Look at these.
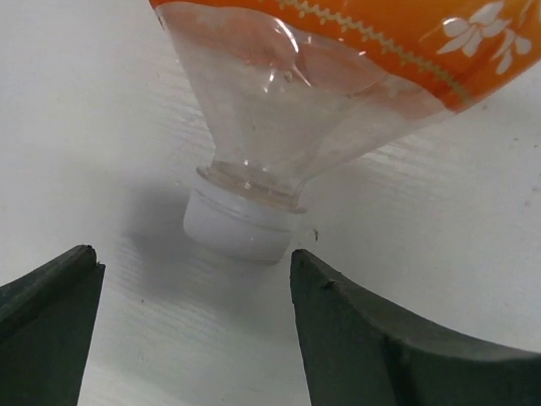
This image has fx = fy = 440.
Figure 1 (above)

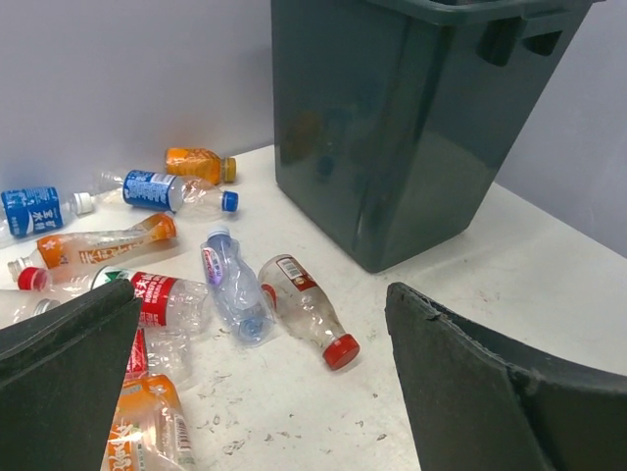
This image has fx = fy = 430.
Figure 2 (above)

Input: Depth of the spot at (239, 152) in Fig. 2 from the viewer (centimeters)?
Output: Approx. 80.2 centimeters.
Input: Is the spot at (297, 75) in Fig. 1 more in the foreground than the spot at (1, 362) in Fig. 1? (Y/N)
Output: N.
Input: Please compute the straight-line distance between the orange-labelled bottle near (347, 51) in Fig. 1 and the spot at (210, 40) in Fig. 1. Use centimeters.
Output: Approx. 3.1 centimeters.
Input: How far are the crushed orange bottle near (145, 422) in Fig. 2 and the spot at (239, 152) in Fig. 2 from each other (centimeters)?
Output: Approx. 55.4 centimeters.
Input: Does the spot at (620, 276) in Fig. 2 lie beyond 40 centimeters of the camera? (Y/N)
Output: Y.
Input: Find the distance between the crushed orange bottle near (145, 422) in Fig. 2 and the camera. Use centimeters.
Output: Approx. 34.9 centimeters.
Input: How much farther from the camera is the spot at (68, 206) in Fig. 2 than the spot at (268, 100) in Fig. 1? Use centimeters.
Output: 50.9 centimeters.
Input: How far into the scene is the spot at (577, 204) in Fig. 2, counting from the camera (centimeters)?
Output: Approx. 76.8 centimeters.
